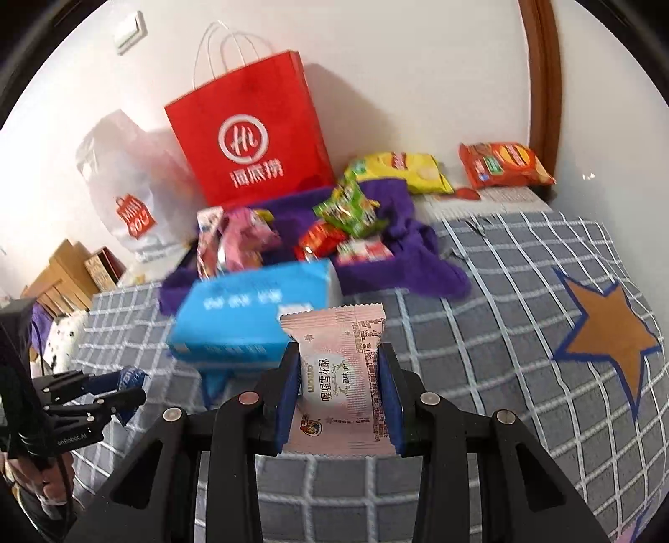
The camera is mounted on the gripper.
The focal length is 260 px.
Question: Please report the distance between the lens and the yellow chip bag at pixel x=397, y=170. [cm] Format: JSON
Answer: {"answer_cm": 39.7}

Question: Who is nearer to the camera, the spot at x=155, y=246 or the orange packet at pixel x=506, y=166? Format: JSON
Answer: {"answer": "orange packet at pixel x=506, y=166"}

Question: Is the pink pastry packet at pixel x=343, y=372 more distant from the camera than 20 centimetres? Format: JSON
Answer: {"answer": false}

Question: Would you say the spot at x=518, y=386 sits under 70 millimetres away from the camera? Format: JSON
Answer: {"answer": false}

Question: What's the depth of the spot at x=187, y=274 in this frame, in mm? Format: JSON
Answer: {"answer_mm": 326}

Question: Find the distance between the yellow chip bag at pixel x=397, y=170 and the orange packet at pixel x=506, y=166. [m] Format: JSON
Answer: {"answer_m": 0.218}

